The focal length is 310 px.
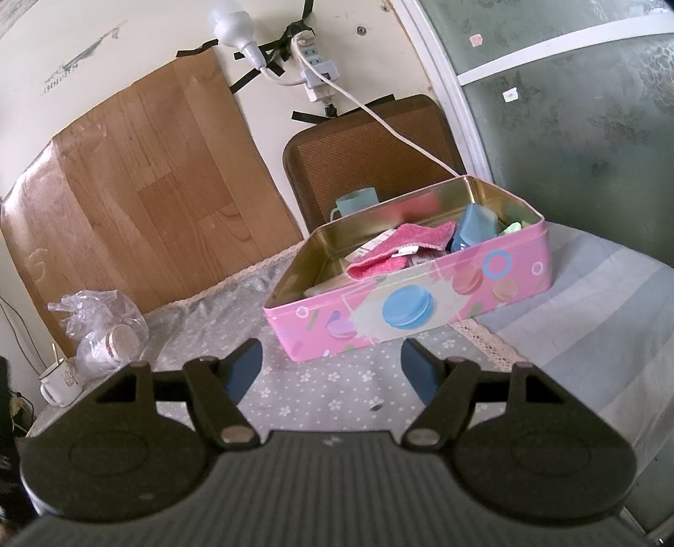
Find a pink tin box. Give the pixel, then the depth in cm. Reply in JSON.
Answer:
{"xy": [421, 311], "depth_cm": 27.5}

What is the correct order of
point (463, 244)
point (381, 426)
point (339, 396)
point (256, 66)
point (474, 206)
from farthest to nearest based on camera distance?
point (256, 66) → point (474, 206) → point (463, 244) → point (339, 396) → point (381, 426)

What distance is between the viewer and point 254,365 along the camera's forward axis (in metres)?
0.12

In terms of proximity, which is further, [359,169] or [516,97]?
[359,169]

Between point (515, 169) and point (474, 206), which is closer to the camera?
point (474, 206)

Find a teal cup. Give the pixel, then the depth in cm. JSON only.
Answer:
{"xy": [358, 200], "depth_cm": 57.4}

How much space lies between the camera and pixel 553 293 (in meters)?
0.24

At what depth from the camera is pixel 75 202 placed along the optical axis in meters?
0.50

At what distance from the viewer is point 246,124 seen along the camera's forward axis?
0.55 m

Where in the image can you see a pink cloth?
(396, 248)

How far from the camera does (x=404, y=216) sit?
21.46 inches

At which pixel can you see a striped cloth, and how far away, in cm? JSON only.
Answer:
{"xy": [590, 319], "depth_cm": 19.1}

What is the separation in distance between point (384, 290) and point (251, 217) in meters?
0.41

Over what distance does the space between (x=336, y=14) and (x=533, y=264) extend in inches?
24.79

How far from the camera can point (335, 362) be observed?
0.30 metres

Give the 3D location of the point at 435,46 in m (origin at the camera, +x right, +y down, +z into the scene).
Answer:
(0.210, -0.446, 0.493)

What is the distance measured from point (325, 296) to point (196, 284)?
1.458 ft

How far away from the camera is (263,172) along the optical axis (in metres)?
0.59

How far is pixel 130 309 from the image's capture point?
0.56m

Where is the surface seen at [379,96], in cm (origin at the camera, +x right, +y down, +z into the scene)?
(10.0, -35.7, 58.1)

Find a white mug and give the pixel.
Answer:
(60,381)

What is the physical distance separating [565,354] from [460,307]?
10.9 cm

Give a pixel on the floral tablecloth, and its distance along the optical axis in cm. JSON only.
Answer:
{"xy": [319, 391], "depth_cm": 26.7}
